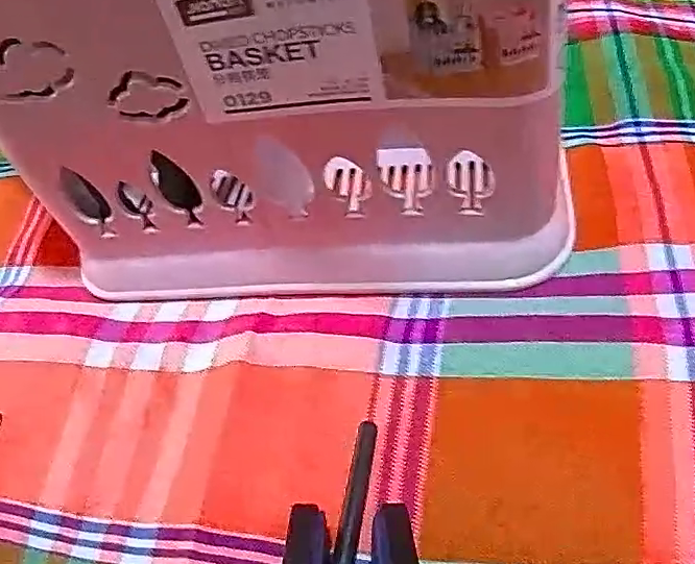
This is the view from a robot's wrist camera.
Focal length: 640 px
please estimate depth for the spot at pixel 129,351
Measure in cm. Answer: 16.7 centimeters
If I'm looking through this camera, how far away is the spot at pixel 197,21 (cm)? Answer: 11.2 centimeters
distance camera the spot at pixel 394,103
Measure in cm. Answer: 12.5 centimeters
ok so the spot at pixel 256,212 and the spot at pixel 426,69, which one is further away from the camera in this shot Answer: The spot at pixel 256,212
